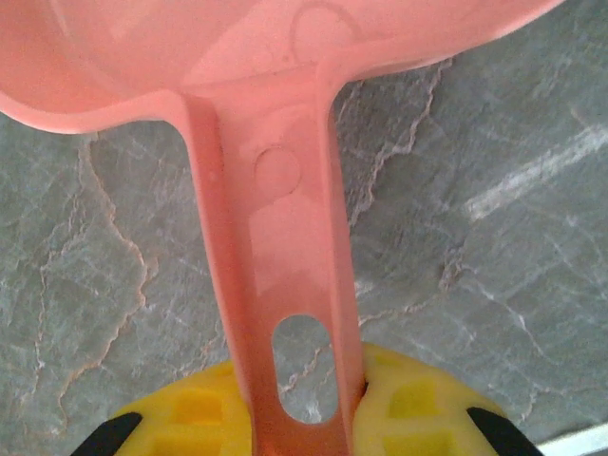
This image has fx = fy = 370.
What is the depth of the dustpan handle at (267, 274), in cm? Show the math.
Physical size ≈ 2.5 cm
Edge pixels: (214, 283), (350, 261)
Size in the image = √((350 − 214)² + (283 − 261)²) = 138 px
Distance = focal length × physical size / size in the image = 370 × 2.5 / 138 = 6.7 cm
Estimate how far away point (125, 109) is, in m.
0.067
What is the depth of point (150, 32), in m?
0.097
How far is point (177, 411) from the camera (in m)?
0.068
